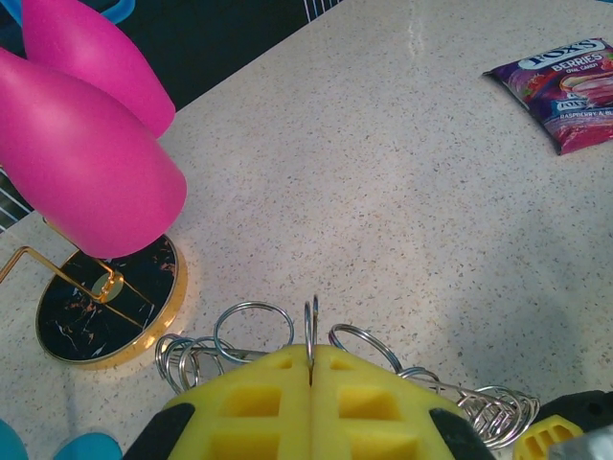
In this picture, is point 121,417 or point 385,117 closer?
point 121,417

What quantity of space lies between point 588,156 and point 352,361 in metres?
0.416

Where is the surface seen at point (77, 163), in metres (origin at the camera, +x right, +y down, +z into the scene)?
(-0.118, -0.034, 0.190)

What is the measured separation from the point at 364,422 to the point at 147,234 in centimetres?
20.6

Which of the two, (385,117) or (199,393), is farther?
(385,117)

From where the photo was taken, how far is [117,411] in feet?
1.061

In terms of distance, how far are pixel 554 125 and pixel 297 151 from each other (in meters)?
0.282

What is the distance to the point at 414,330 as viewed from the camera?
0.312 metres

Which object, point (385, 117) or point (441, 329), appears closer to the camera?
point (441, 329)

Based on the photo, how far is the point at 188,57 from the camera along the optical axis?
54.9cm

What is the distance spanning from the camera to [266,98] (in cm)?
54.8

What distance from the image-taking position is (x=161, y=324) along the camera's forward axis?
352 mm

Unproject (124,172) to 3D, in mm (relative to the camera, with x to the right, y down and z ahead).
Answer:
(-101, -31, 206)

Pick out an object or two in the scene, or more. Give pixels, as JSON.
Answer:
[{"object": "keyring", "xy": [254, 332]}]

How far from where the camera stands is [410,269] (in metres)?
0.344

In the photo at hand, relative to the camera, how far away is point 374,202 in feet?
1.306

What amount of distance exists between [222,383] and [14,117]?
0.178m

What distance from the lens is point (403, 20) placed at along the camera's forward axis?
1.959 ft
